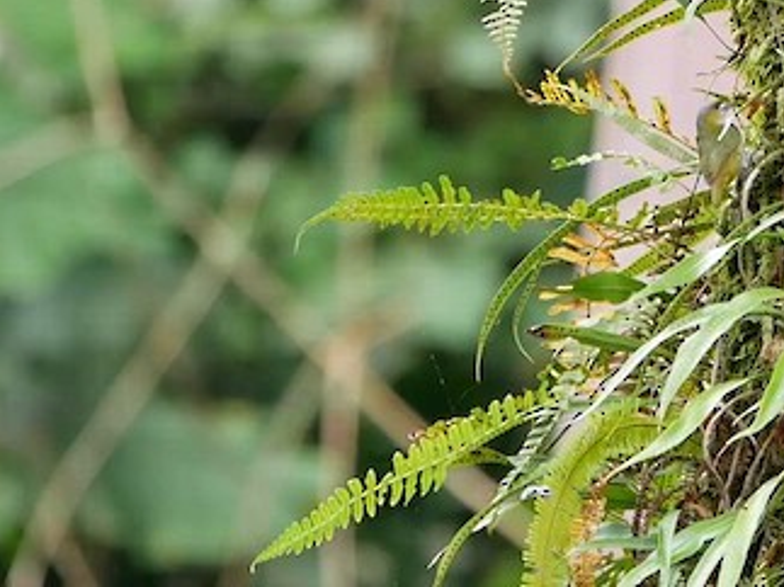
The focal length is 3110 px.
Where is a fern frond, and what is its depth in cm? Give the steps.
Pixel: (450, 209)
Edge pixels: (307, 221), (608, 214)
Apparent size = sqrt((608 - 307)**2 + (221 - 214)**2) = 301 px
Actual size ~ 28.7 cm
Depth = focal length * actual size / apparent size = 3110 * 28.7 / 301 = 296.5 cm
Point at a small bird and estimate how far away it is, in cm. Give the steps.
Pixel: (719, 149)
Edge pixels: (717, 103), (722, 200)
Apparent size = sqrt((722 - 717)**2 + (200 - 103)**2) = 97 px
Actual size ~ 9.3 cm
Depth = focal length * actual size / apparent size = 3110 * 9.3 / 97 = 298.2 cm
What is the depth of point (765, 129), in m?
2.937
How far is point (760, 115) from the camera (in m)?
2.943
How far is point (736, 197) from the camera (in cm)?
294.5
